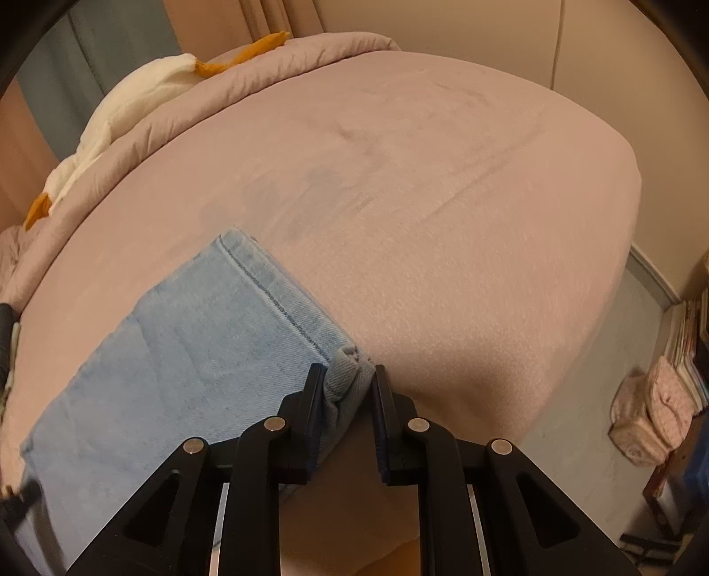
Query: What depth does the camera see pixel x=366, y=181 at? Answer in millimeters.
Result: 181 millimeters.
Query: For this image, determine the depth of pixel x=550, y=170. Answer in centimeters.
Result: 16.3 centimeters.
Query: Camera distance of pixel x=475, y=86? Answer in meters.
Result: 0.262 meters.
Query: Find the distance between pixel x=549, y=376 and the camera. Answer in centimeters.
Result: 10.3 centimeters.
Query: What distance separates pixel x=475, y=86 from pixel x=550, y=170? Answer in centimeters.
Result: 21.5 centimeters.
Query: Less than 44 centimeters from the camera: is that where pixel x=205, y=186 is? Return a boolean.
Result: True
